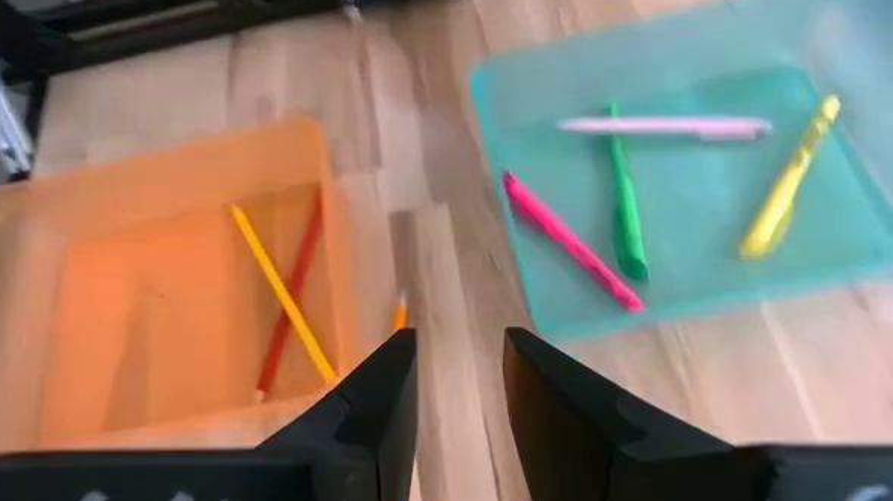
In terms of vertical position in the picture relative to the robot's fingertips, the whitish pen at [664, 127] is further up.
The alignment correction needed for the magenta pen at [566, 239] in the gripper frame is 9 centimetres right and 4 centimetres down.
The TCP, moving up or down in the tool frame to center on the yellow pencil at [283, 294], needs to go 8 centimetres down.
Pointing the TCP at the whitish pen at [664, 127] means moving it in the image up.
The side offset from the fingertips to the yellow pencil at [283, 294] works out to 11 centimetres left.
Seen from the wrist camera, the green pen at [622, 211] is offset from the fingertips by 12 centimetres right.
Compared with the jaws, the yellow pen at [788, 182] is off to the right.
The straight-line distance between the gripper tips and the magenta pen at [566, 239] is 24 centimetres.
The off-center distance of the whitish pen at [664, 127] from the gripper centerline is 16 centimetres right.
